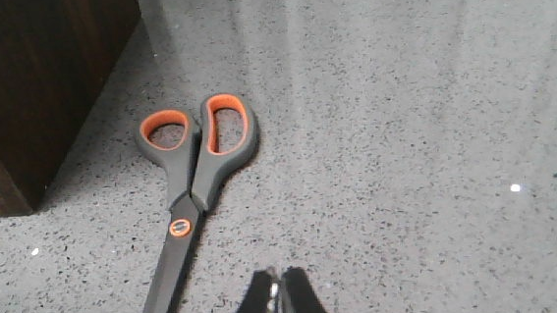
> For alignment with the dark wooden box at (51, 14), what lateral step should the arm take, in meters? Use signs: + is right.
-0.136
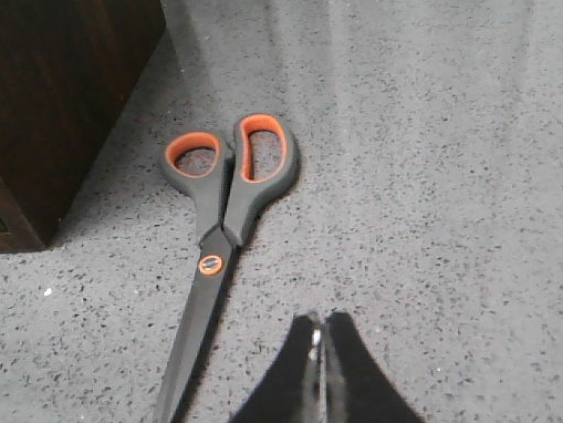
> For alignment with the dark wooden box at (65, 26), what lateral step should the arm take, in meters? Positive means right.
-0.136
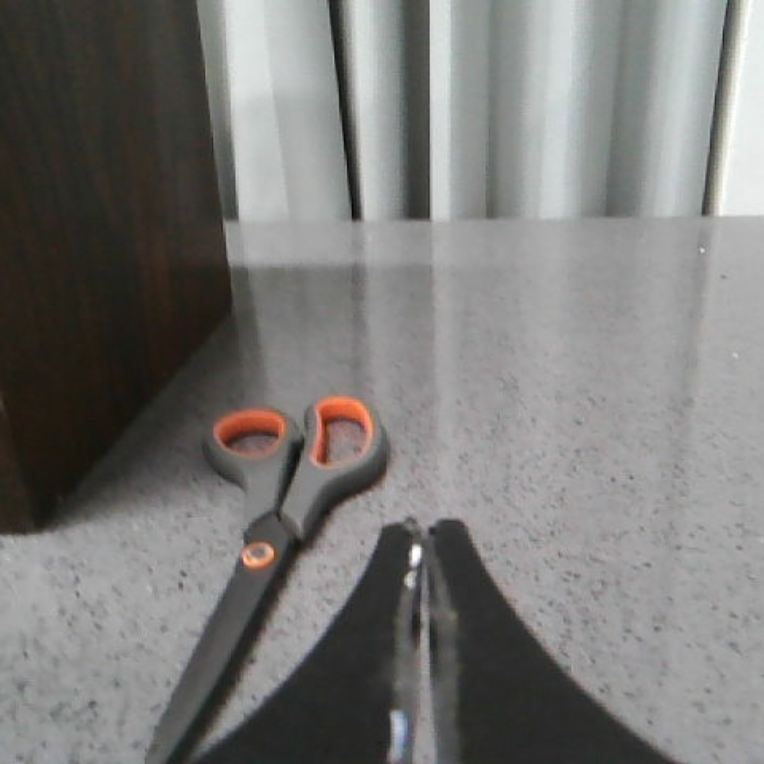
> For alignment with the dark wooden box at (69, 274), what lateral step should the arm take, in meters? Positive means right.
-0.136
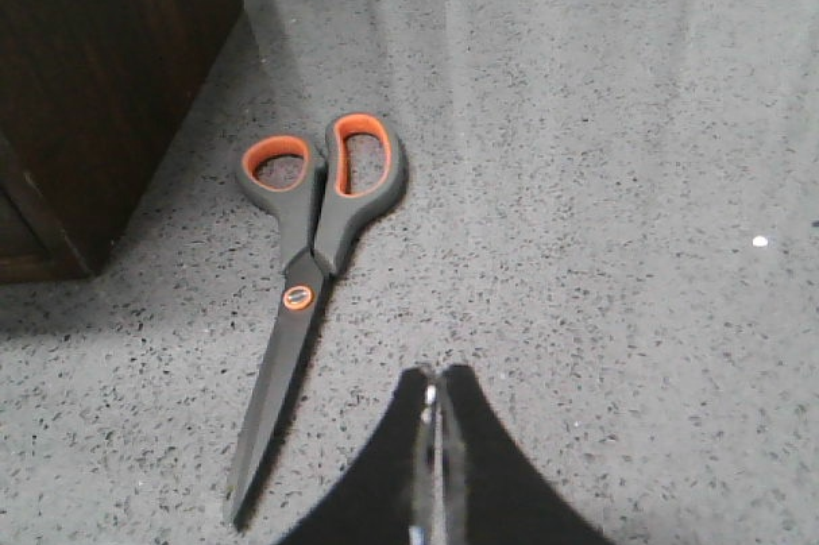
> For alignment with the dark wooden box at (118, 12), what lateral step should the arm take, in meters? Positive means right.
-0.137
